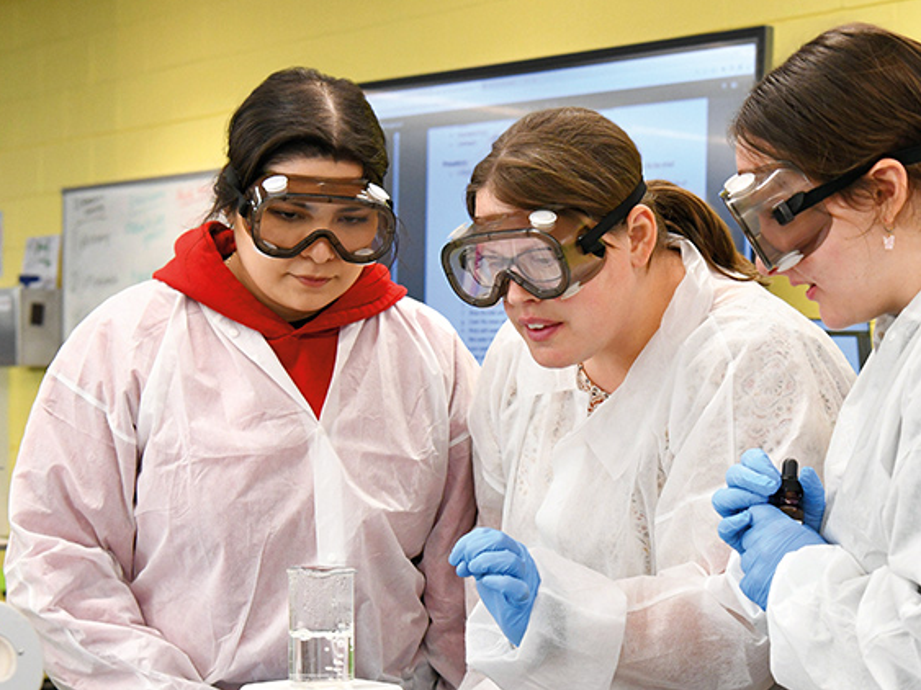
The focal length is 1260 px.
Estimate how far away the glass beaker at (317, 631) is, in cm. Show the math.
Endpoints: (320, 566), (320, 681)
True span ~ 13.7 cm
Span in the image = 681 - 566 = 115 px
Distance = focal length * true span / span in the image = 1260 * 13.7 / 115 = 150.1 cm
